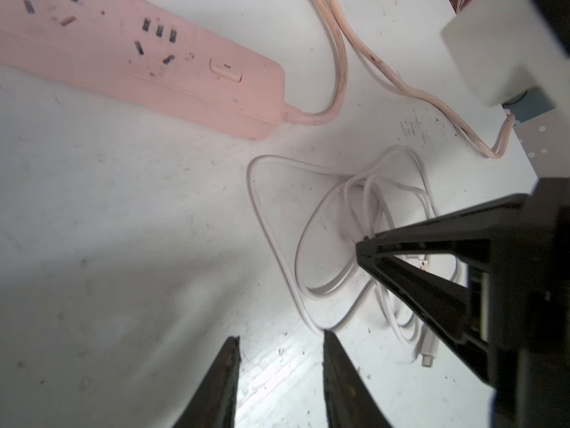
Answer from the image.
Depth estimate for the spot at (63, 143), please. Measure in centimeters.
The spot at (63, 143) appears at a camera distance of 11.7 cm.

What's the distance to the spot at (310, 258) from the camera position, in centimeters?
In camera coordinates, the spot at (310, 258) has a depth of 16.7 cm.

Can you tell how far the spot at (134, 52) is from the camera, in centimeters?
The range from the camera to the spot at (134, 52) is 11.4 cm.

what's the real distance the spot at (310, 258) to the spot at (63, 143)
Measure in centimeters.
The spot at (63, 143) lies at a distance from the spot at (310, 258) of about 15.2 cm.

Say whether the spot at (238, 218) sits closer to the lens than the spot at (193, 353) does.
no

